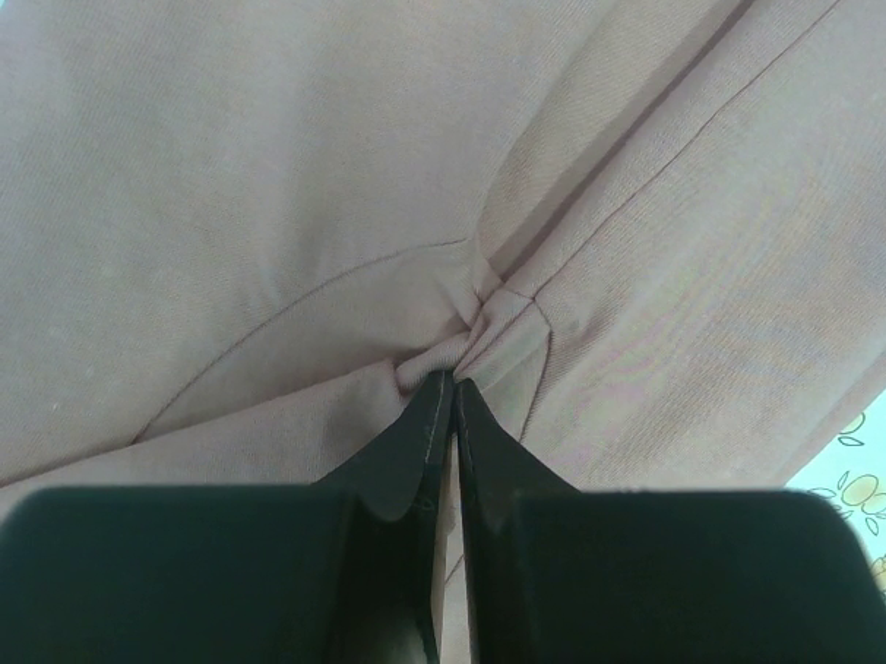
The distance from the camera to the cloth at (x=625, y=192) is 13.5 centimetres.
For alignment with the cloth at (x=625, y=192), the direction of travel is right.
